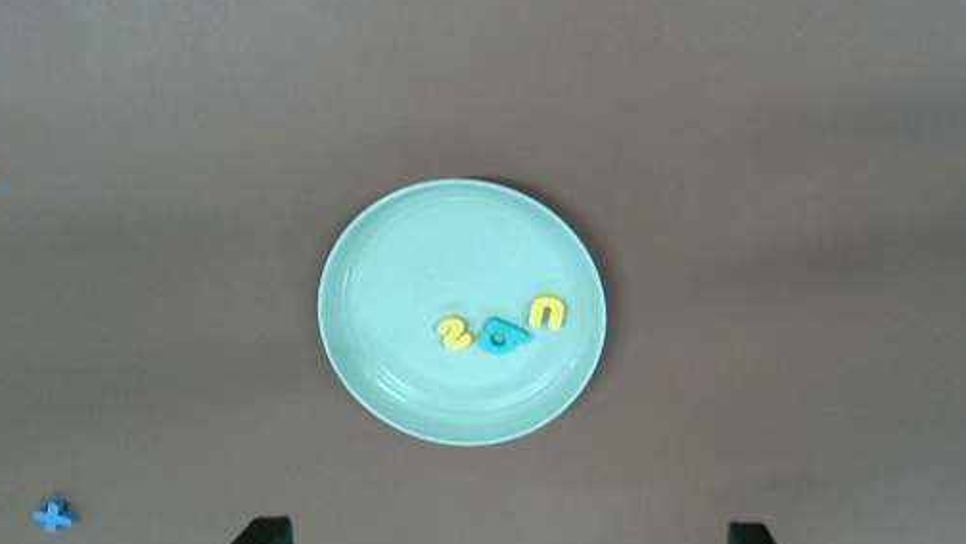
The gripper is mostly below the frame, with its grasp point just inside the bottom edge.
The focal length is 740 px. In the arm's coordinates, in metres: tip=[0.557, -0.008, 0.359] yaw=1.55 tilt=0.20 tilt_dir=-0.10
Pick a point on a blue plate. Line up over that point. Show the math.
Blue plate: pixel (443, 265)
Going straight down, the gripper lands at: (553, 194)
Error right in the picture: about -0.078 m
Error up in the picture: about -0.049 m
Picture right, in the arm's axes = (cos(yaw), sin(yaw)) = (cos(1.55), sin(1.55)) = (0.021, 1.000)
Picture up, in the arm's axes = (-sin(yaw), cos(yaw)) = (-1.000, 0.021)
Move = error right * picture right + error up * picture up = -0.078 * (0.021, 1.000) + (-0.049) * (-1.000, 0.021) = (0.047, -0.079) m
Target = tip + move = (0.557, -0.008) + (0.047, -0.079) = (0.604, -0.087) m
Distance to move = sqrt(0.047^2 + (-0.079)^2) = 0.092 m
Lined up already (within 0.02 m)? 0.092 >= 0.02, so no
